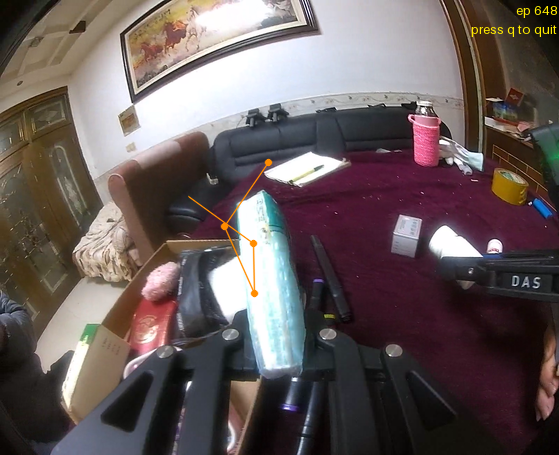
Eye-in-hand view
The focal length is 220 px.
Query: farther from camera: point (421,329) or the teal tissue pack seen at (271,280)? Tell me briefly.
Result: That's point (421,329).
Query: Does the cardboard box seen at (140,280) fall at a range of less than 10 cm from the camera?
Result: no
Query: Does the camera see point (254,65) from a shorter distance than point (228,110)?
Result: yes
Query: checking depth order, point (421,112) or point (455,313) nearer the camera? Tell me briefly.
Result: Looks like point (455,313).
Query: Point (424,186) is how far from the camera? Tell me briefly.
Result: I'd say 38.8 cm.
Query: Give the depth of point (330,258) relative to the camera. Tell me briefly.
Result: Roughly 28.0 cm.
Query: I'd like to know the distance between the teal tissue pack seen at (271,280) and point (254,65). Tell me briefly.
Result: About 184.3 cm, straight-line.
